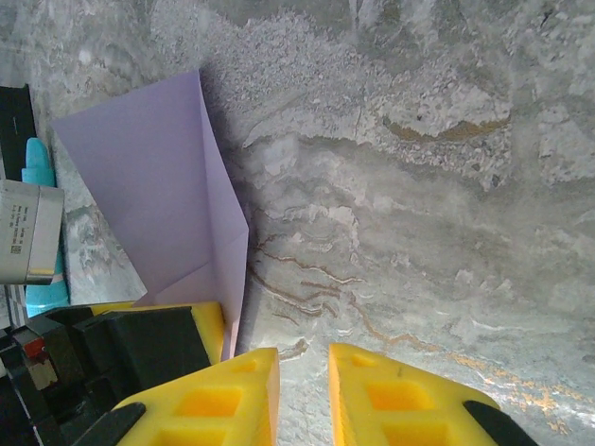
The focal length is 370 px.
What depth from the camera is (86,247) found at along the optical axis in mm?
400

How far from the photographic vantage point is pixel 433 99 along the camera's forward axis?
0.115 m

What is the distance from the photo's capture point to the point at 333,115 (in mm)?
144

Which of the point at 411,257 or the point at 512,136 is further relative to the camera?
the point at 411,257

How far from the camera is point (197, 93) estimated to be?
0.204 metres

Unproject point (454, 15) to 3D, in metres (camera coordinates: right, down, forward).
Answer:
(0.046, -0.061, 0.108)

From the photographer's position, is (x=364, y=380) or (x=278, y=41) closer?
(x=364, y=380)

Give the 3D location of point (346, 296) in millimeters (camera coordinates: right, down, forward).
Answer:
(20, 30, 150)

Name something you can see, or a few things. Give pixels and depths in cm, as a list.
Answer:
- bench (422, 233): 12.3 cm

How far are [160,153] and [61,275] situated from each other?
363 mm

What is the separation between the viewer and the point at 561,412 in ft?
0.330

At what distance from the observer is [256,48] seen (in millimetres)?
170

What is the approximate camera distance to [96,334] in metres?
0.156

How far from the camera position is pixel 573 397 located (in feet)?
0.322

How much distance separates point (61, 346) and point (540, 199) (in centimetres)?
17.8

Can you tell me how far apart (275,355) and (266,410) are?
1.6 cm

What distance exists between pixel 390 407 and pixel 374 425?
0.059ft

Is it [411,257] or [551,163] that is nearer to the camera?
[551,163]
